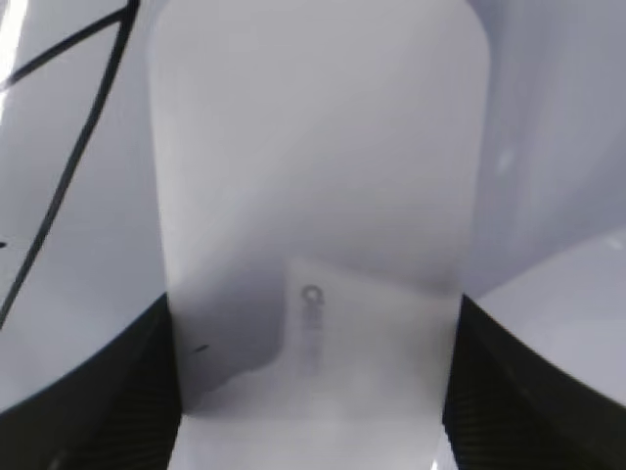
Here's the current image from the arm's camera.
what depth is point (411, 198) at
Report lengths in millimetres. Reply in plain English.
Approximately 92 millimetres.

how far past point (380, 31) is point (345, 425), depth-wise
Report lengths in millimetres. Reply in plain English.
Looks like 29 millimetres.

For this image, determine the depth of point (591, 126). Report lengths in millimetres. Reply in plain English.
It's 115 millimetres away.

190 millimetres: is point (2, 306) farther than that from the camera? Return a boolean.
False

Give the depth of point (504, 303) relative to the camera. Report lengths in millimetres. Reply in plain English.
Point (504, 303) sits about 135 millimetres away.

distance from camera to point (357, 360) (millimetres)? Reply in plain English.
Maybe 105 millimetres.

